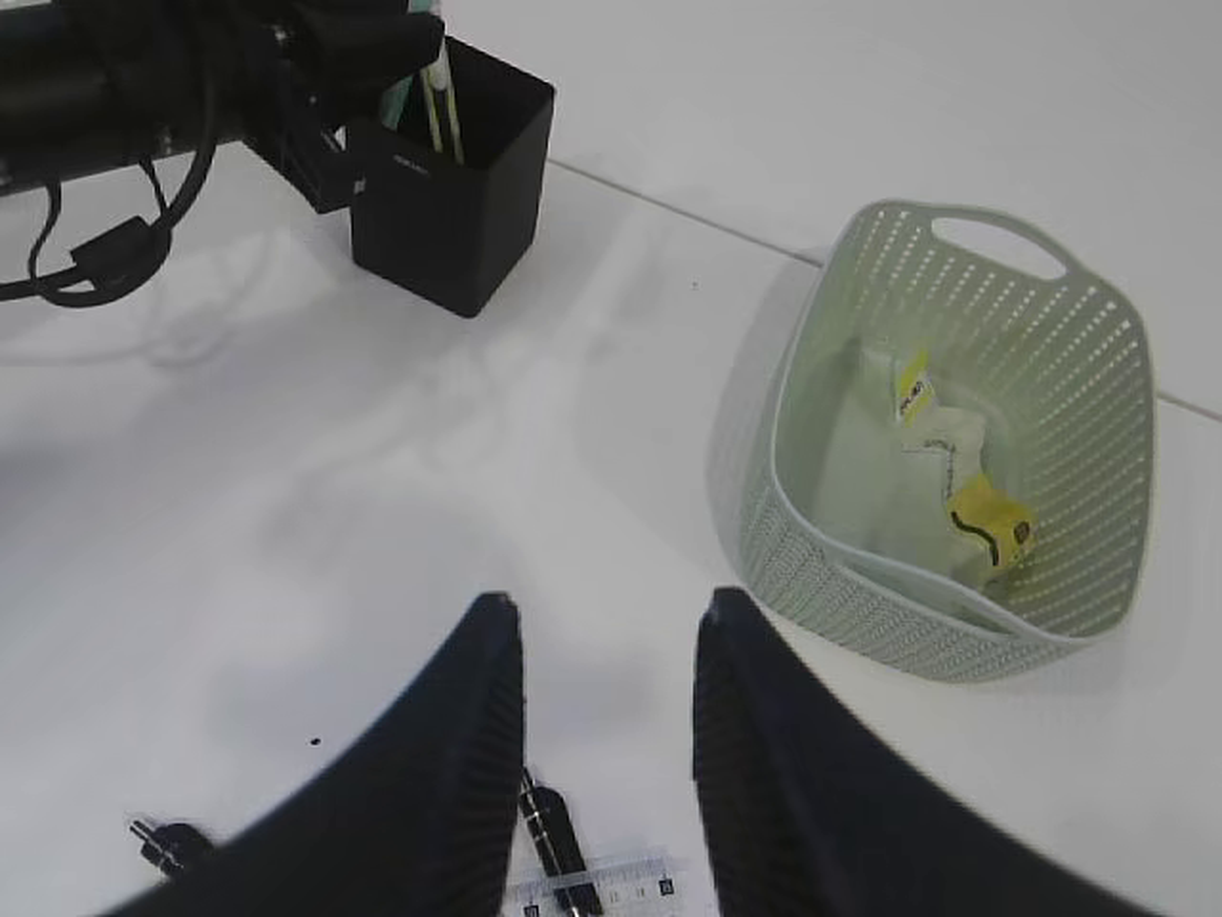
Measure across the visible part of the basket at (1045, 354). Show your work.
Physical size ≈ 15.7 cm
Edge pixels: (773, 387), (1151, 503)
Size in pixels = √((1151 - 773)² + (503 - 387)²) = 395 px
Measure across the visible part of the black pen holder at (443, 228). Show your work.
Physical size ≈ 12.4 cm
Edge pixels: (391, 281), (502, 61)
Size in pixels = √((502 - 391)² + (281 - 61)²) = 246 px
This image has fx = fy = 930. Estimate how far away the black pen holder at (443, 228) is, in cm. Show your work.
Distance from the camera = focal length × physical size / size in pixels = 930 × 12.4 / 246 = 46.9 cm
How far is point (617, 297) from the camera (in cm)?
51.7
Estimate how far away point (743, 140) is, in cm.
60.8
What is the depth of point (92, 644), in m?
0.370
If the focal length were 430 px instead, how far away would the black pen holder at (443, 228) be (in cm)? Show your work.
Distance from the camera = focal length × physical size / size in pixels = 430 × 12.4 / 246 = 21.7 cm
